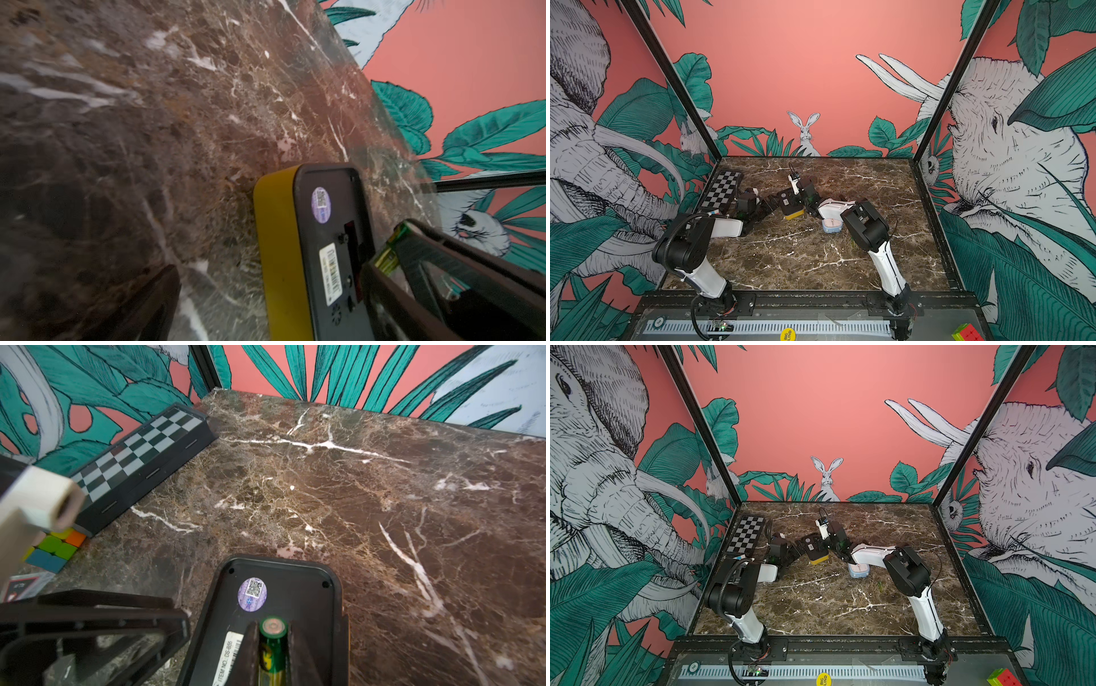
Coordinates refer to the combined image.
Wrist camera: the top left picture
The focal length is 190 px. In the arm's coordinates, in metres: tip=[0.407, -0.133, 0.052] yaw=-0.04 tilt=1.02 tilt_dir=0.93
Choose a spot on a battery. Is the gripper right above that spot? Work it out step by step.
Battery: at (390, 250)
Spot straight below the gripper: (229, 264)
Offset right in the image ≈ 0.080 m
Offset up in the image ≈ 0.007 m
Image right, in the arm's axes = (cos(yaw), sin(yaw)) = (cos(-0.04), sin(-0.04)) = (0.999, -0.040)
Image up, in the arm's axes = (-sin(yaw), cos(yaw)) = (0.040, 0.999)
Move = offset right · image right + offset up · image up = 0.080 · (0.999, -0.040) + 0.007 · (0.040, 0.999) = (0.080, 0.004) m
Target = tip + move = (0.407, -0.133) + (0.080, 0.004) = (0.487, -0.129) m
Distance to move = √(0.080² + 0.004²) = 0.080 m
Lined up (within 0.02 m)? 0.080 ≥ 0.02, so no
